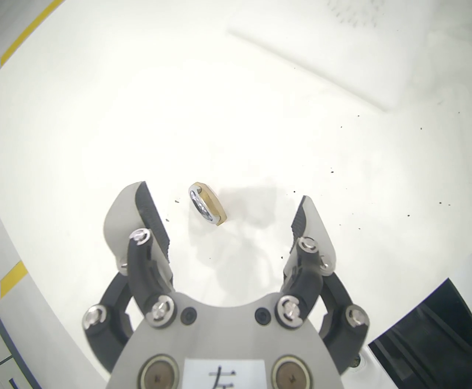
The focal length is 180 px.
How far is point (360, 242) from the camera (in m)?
0.18
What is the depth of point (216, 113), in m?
0.19
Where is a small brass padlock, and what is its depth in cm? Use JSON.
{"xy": [207, 203], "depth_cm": 16.2}
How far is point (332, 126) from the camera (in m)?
0.18
